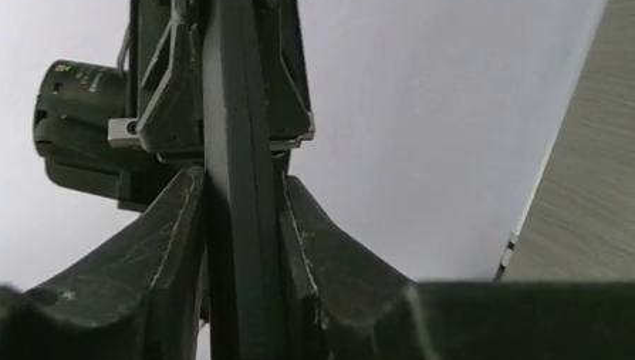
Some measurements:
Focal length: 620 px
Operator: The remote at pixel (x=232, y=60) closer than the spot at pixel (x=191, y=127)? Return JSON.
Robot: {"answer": true}
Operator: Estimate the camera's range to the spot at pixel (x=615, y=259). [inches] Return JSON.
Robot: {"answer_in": 22.6}
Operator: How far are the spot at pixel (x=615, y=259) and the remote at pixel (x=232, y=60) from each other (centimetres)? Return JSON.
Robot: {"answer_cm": 52.7}
